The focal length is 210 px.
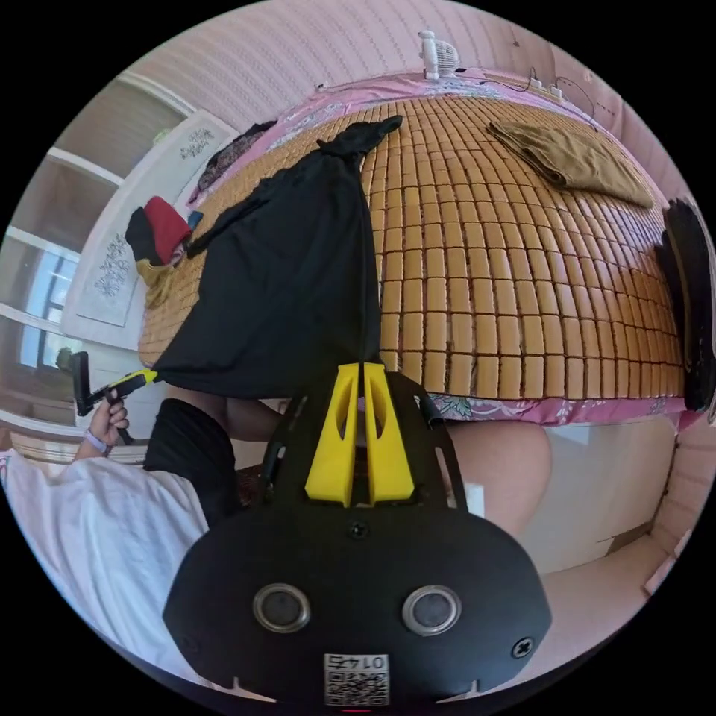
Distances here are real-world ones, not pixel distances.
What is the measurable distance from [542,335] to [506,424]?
0.098 m

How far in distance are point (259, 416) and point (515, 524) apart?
0.663 metres

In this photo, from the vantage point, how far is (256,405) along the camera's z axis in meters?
0.604

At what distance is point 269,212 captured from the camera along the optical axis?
1.117 ft

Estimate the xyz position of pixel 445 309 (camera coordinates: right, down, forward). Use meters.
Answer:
(0.087, -0.055, 0.198)

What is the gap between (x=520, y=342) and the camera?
0.167 meters

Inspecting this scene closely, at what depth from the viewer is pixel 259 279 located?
29.7cm

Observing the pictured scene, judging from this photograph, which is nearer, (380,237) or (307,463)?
(307,463)

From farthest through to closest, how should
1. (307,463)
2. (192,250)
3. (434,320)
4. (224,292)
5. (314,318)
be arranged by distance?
(192,250), (224,292), (314,318), (434,320), (307,463)

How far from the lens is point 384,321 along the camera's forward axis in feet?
0.727

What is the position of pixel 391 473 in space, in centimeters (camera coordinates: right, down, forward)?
(1.0, 3.6, 6.3)

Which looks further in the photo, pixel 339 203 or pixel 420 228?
pixel 339 203

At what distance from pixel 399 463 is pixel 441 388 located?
0.468ft

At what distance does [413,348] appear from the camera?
20.5 centimetres

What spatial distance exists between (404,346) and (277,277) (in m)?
0.218

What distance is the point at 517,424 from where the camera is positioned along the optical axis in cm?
17.8

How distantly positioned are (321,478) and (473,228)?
0.919 feet

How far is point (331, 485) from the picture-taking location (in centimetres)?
5.9

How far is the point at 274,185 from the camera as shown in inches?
14.24

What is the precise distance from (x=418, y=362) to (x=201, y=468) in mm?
395

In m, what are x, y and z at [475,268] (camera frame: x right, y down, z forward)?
(0.124, -0.102, 0.191)

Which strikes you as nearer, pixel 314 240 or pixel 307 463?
pixel 307 463

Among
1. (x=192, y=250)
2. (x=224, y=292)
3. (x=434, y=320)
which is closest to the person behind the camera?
(x=434, y=320)
